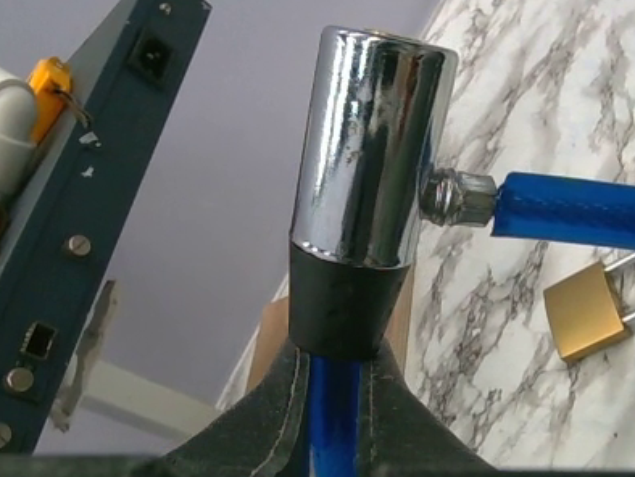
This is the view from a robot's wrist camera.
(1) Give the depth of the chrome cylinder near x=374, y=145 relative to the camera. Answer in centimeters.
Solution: roughly 10.5 centimeters
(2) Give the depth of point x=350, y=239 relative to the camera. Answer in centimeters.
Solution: roughly 11.1 centimeters
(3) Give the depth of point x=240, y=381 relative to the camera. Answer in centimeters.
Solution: roughly 72.1 centimeters
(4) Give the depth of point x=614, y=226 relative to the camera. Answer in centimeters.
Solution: roughly 10.8 centimeters
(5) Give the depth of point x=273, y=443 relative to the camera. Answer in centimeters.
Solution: roughly 8.5 centimeters
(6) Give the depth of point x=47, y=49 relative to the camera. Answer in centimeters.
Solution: roughly 61.1 centimeters
